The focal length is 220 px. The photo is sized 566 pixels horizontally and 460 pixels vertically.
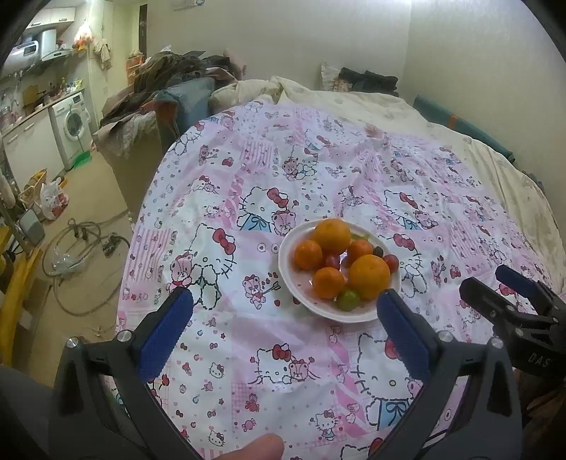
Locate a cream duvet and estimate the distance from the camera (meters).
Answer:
(354, 96), 1.178 meters

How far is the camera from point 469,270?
0.325 metres

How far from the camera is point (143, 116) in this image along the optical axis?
566 millimetres

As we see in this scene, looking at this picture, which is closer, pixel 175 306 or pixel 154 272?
pixel 175 306

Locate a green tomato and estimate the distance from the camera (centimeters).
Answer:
(347, 300), 27.4 centimeters

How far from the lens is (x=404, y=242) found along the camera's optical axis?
1.213ft

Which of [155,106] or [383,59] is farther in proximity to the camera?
[383,59]

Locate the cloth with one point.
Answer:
(269, 177)

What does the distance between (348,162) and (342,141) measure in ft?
0.538

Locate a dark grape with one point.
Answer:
(377, 250)

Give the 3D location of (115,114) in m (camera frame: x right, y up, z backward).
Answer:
(-0.693, 0.463, -0.600)

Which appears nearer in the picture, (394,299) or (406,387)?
(394,299)

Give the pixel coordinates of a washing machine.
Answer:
(73, 124)

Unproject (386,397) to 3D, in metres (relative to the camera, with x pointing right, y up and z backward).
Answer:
(0.123, -0.204, -0.180)

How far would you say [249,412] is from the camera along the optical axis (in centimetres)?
16.6

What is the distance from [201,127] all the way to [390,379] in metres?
0.616

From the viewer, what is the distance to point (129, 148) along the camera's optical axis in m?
0.580

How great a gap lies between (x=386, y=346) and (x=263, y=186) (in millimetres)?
379

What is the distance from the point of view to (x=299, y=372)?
21.4 cm

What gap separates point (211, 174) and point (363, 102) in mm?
1152

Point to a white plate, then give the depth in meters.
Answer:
(288, 264), 0.318 meters

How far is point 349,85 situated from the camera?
1270 millimetres

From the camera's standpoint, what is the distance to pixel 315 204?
0.428 meters
